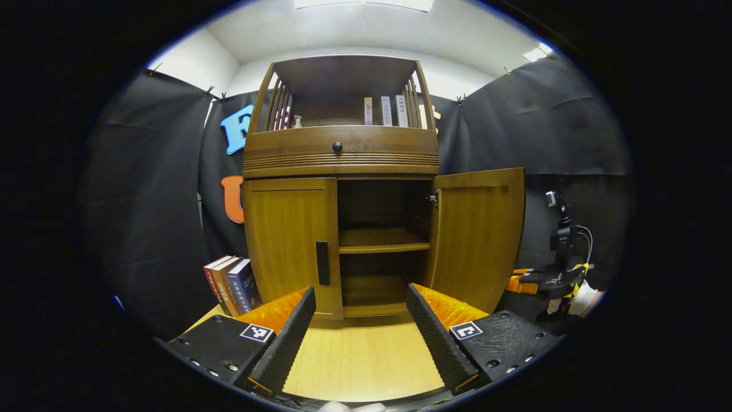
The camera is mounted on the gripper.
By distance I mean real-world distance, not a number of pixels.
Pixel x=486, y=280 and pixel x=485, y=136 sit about 99.5 cm from each other.
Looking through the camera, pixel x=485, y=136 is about 83.6 cm away.
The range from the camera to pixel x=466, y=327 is 6.5 cm.
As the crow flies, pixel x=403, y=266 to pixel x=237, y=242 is 92.8 cm.
